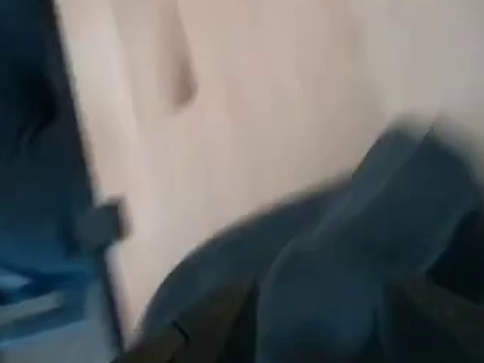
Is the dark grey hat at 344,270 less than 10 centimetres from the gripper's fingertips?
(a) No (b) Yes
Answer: (b) Yes
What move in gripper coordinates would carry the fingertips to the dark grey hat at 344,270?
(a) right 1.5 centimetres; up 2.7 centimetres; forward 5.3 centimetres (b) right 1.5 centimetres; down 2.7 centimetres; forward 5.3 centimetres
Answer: (b) right 1.5 centimetres; down 2.7 centimetres; forward 5.3 centimetres
